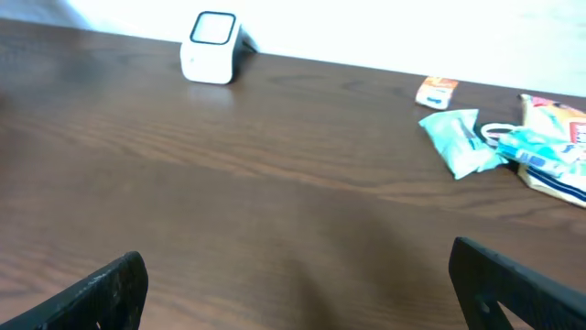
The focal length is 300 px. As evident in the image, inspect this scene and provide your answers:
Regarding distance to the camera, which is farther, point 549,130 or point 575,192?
point 549,130

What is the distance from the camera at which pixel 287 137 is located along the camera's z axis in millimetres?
434

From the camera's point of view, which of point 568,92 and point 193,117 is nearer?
point 193,117

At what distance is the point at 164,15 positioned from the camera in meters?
0.618

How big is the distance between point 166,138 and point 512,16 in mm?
602

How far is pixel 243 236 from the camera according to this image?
0.315 m

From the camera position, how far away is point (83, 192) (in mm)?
346

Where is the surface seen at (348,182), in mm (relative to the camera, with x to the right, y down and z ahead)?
(73, 24, 376)

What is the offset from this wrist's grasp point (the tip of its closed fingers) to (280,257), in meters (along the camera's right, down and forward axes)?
(-0.010, 0.060, 0.206)

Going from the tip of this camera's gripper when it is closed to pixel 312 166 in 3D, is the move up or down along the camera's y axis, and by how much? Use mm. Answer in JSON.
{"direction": "up", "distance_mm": 31}

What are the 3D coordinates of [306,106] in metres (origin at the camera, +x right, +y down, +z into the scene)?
(0.027, -0.094, 0.495)

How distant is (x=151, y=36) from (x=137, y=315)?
70.5 cm

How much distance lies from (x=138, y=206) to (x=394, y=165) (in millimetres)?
324

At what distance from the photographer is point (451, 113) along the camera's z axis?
17.25 inches

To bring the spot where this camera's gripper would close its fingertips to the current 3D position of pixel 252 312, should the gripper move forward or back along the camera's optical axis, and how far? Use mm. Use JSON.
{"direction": "forward", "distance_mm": 166}

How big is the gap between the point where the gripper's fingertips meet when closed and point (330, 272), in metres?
0.213

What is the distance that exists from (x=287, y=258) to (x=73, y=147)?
0.330 metres

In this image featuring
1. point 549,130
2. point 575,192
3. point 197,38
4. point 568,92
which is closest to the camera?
point 575,192

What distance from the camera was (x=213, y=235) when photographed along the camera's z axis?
1.031 feet

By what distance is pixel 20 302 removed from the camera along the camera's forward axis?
25.8 cm

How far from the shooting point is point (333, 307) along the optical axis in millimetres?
268

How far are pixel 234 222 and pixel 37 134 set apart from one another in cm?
32.5

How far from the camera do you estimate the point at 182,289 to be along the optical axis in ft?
0.895

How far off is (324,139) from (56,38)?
640 millimetres

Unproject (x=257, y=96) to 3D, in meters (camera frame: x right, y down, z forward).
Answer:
(-0.056, -0.114, 0.509)

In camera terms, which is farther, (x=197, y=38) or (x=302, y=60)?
(x=302, y=60)

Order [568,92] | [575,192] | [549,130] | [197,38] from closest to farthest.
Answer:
1. [575,192]
2. [549,130]
3. [197,38]
4. [568,92]
